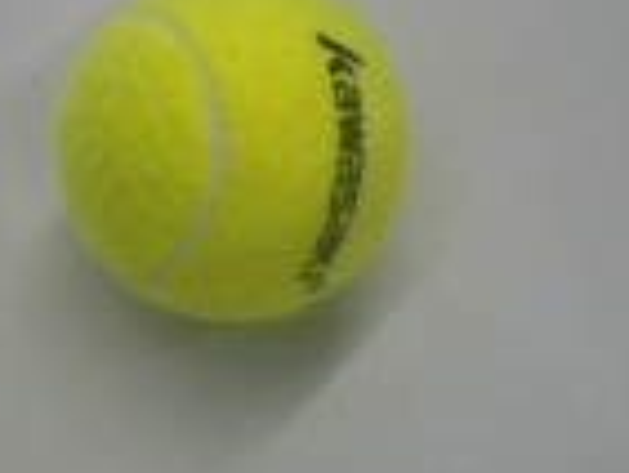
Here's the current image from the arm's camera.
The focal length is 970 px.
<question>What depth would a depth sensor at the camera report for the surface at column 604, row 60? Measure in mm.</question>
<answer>263</answer>
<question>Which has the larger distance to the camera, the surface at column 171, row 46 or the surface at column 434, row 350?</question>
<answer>surface at column 434, row 350</answer>
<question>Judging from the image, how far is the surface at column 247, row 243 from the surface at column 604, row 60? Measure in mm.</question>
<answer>143</answer>
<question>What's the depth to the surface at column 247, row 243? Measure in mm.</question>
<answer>162</answer>
